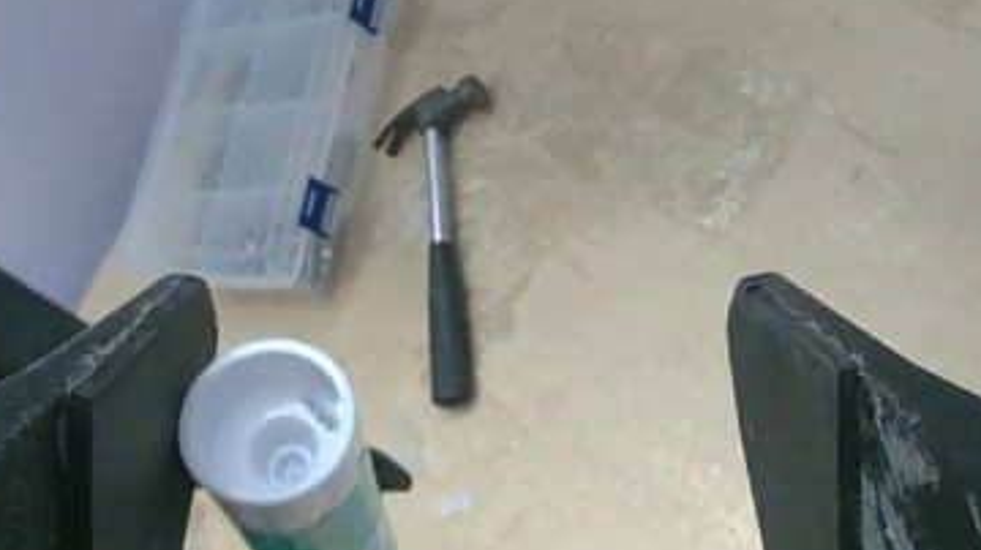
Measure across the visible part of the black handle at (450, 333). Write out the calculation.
Physical size ≈ 8.0 cm
Endpoints: (447, 243), (454, 406)
Apparent size = sqrt((454 - 447)^2 + (406 - 243)^2) = 163 px
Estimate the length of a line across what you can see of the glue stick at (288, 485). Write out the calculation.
Physical size ≈ 1.9 cm
Endpoints: (220, 504), (370, 463)
Apparent size = sqrt((370 - 220)^2 + (504 - 463)^2) = 156 px
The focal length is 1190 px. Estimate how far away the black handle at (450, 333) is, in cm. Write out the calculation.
Distance from the camera = focal length * physical size / apparent size = 1190 * 8.0 / 163 = 58.4 cm
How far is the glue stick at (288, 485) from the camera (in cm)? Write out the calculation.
Distance from the camera = focal length * physical size / apparent size = 1190 * 1.9 / 156 = 14.5 cm
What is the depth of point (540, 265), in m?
0.553
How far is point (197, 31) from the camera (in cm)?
70.8
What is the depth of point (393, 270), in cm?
60.3
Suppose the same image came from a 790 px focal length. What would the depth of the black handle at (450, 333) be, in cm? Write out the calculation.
Distance from the camera = focal length * physical size / apparent size = 790 * 8.0 / 163 = 38.8 cm
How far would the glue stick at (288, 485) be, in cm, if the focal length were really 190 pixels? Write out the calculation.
Distance from the camera = focal length * physical size / apparent size = 190 * 1.9 / 156 = 2.3 cm
